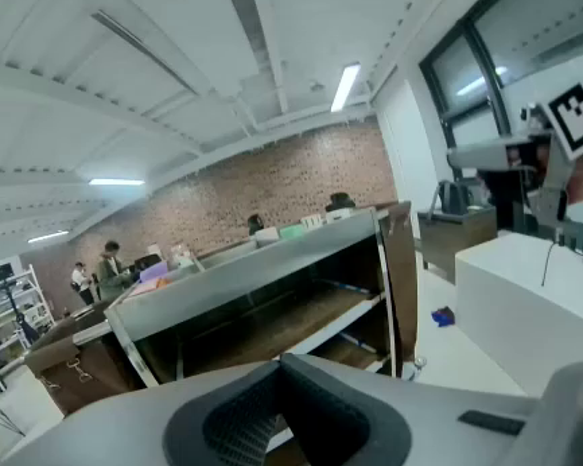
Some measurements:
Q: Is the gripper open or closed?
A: It looks closed.
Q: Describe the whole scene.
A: A dark gripper is at the bottom of a tilted view of a bright room with a white ceiling, strip lights and a brick back wall. A long unit with mostly empty lower shelves fills the middle, with various items on top of it. Two people are standing on the left, and on the right there are a white block-like surface, some equipment with a black-and-white marker, and dark-framed windows.
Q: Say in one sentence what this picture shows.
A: It shows a tilted wide-angle view of a workshop-like room with a large open-fronted shelving unit in the middle and a brick wall behind it.
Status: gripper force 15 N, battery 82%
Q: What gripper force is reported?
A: The reported gripper force is 15 N.
Q: i need the depth for the point near column 247, row 275
A rough figure will do.
A: 43cm
